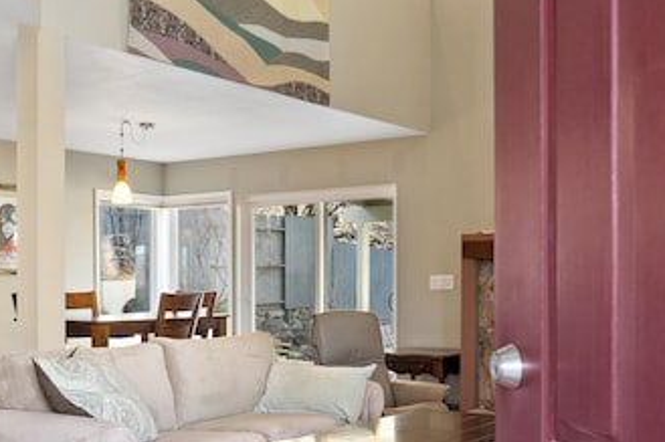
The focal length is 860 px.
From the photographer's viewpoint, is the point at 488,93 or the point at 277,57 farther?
the point at 488,93

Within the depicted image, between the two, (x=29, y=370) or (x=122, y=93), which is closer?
(x=29, y=370)

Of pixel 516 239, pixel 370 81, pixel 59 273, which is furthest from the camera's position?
pixel 370 81

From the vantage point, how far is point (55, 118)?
4.26m

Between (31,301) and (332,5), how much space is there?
323 centimetres

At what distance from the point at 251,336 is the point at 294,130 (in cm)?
262

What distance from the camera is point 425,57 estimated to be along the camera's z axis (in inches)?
288

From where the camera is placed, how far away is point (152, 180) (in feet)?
29.5

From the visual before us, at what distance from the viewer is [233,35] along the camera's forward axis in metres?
5.33

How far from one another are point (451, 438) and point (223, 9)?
9.94 feet

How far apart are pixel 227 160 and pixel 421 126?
2.30m

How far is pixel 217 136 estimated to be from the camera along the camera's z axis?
291 inches

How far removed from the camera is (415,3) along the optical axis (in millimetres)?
7198

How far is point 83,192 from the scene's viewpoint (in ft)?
26.9

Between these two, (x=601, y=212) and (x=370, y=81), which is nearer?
(x=601, y=212)

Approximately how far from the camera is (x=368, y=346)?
5748 mm

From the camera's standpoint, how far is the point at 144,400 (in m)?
3.99

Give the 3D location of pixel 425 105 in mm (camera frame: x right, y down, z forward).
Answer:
(759, -941, 7300)

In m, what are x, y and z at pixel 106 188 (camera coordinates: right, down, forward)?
(-2.23, -0.32, 8.37)

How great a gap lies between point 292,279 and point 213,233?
1.07 meters

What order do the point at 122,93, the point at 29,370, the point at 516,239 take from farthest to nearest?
the point at 122,93, the point at 29,370, the point at 516,239

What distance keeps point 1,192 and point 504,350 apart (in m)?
6.98

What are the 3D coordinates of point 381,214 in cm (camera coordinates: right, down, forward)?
(44, -5, 796)
